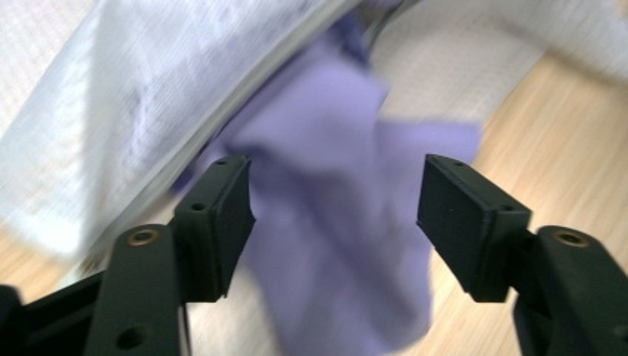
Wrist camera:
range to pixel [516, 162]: 0.176m
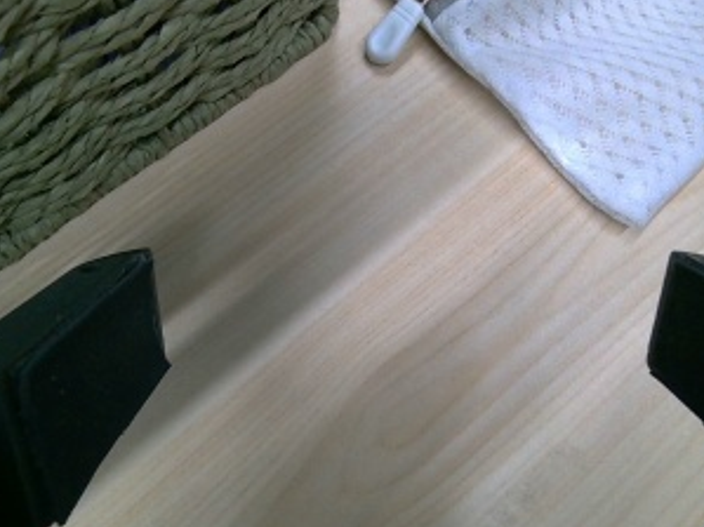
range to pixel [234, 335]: 0.134m
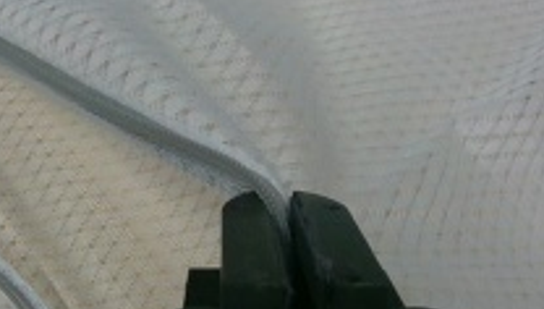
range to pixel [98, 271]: 0.172m
